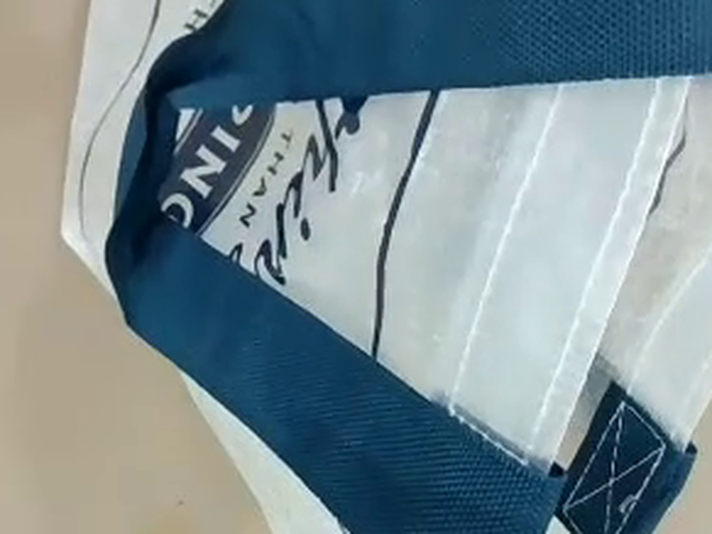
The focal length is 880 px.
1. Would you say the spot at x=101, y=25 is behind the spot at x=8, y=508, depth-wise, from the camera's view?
no
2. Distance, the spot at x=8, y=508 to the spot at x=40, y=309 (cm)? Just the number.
12.7
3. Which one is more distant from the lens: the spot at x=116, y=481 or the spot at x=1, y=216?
spot at x=116, y=481
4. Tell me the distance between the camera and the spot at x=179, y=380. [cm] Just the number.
47.1
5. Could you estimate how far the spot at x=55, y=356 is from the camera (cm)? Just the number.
44.0
